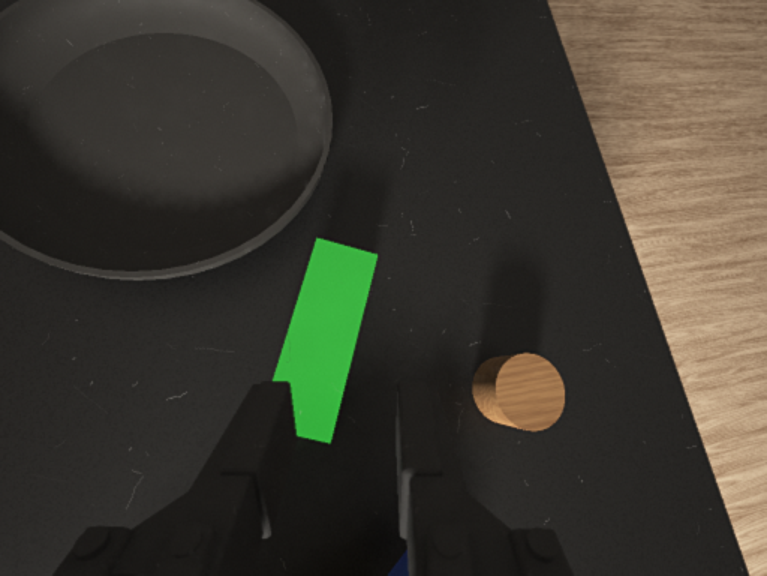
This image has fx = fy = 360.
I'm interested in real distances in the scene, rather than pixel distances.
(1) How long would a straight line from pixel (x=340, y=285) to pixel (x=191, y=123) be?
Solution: 13.7 centimeters
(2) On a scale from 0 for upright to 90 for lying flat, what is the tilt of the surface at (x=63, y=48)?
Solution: 62 degrees
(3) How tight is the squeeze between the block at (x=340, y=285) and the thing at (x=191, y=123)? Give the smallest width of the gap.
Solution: 1.9 centimeters
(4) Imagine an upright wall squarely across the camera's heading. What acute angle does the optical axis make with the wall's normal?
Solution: 73 degrees
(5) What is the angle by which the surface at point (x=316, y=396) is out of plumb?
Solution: 90 degrees
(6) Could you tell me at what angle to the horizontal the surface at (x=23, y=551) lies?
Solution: 0 degrees
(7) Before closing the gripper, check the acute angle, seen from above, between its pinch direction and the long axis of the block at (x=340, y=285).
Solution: 77 degrees
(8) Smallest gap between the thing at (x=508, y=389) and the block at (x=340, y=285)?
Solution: 7.1 centimeters
